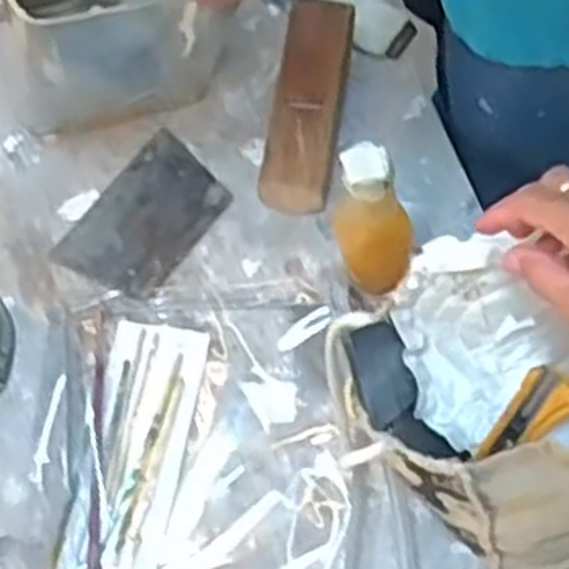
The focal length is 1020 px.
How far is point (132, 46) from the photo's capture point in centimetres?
87.8

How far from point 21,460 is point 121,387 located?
0.093 m

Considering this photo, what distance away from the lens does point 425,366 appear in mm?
690

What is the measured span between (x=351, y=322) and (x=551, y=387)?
5.46 inches

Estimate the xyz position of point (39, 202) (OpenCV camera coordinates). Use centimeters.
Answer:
(-20.5, -6.9, 87.8)

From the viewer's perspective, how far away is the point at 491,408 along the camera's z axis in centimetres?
69.6

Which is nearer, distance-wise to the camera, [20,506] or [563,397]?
[563,397]

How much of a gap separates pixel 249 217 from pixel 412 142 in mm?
150

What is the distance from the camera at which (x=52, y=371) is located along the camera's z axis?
0.823 metres

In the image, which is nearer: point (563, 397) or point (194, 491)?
point (563, 397)

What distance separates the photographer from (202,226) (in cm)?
85.6

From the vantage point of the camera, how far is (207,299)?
82.9 centimetres

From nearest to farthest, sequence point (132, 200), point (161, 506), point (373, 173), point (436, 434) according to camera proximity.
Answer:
1. point (373, 173)
2. point (436, 434)
3. point (161, 506)
4. point (132, 200)

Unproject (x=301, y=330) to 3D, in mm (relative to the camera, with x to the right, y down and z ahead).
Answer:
(14, 38, 850)

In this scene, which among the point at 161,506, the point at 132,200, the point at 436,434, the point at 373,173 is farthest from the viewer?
the point at 132,200

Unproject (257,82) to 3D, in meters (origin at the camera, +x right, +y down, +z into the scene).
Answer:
(-0.023, -0.177, 0.902)

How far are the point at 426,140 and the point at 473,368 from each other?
0.246 m

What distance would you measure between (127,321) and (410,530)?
10.90 inches

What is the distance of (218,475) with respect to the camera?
0.783m

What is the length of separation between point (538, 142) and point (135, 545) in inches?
16.99

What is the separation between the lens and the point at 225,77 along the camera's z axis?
0.895m

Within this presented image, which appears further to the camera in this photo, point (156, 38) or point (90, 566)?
point (156, 38)

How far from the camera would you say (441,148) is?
85.4 centimetres
